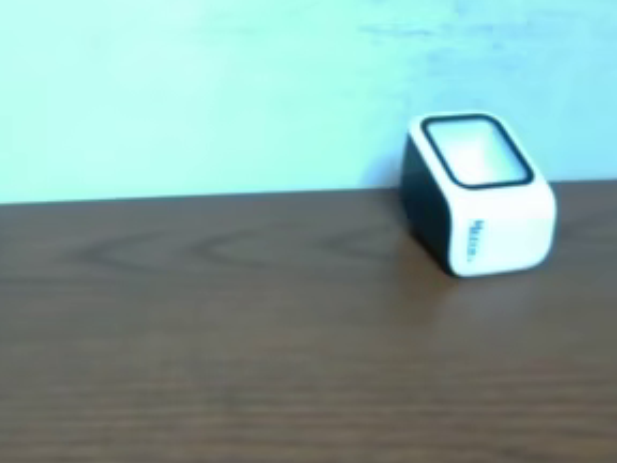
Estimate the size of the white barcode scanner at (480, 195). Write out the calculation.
Actual size: about 11.8 cm
Edges: (401, 195), (551, 195)
Size in pixels = 551 - 401 = 150 px
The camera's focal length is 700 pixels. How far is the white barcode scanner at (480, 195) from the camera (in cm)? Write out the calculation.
Depth = focal length * actual size / size in pixels = 700 * 11.8 / 150 = 55.1 cm
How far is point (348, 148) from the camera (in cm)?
63.4
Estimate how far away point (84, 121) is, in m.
0.587
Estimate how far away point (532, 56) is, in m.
0.609
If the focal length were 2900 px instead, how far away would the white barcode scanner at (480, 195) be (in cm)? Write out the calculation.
Depth = focal length * actual size / size in pixels = 2900 * 11.8 / 150 = 228.1 cm
